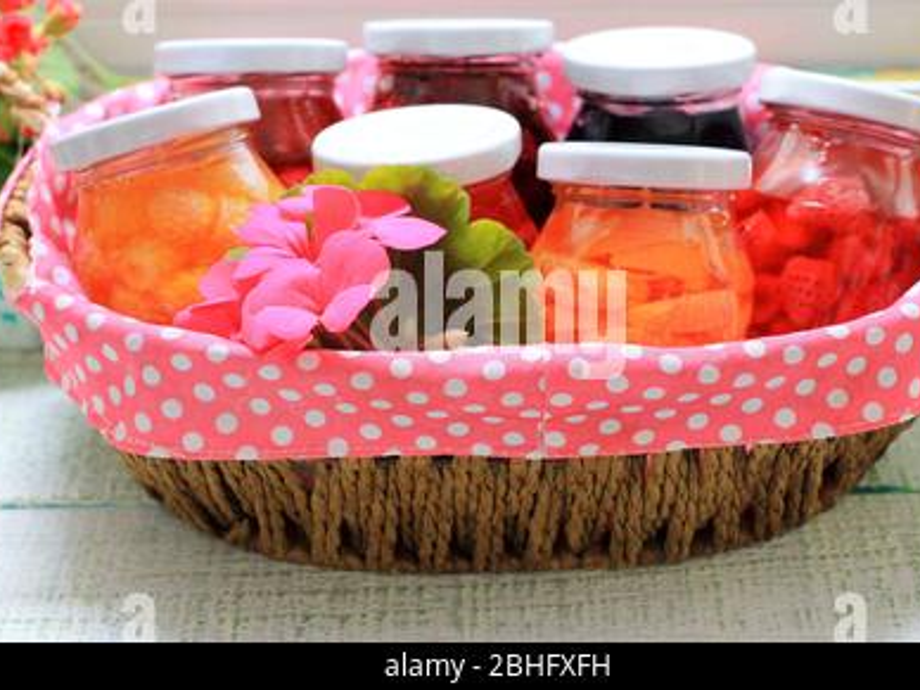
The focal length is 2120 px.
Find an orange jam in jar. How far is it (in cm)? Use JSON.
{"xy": [162, 200], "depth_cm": 70.7}
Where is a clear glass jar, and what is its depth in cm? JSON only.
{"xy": [842, 200], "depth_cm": 72.4}
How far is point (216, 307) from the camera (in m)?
0.66
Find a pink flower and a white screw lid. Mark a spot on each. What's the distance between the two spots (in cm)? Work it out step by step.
Pink flower: at (307, 269), depth ≈ 64.8 cm
White screw lid: at (646, 167), depth ≈ 67.2 cm
Gap across the image ≈ 11.0 cm
Depth gap = 67.2 − 64.8 = 2.4 cm
Straight-line distance = √(gap across the image² + depth gap²) = √(11.0² + 2.4²) = 11.3 cm
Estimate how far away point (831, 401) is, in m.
0.66
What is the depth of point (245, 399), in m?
0.64
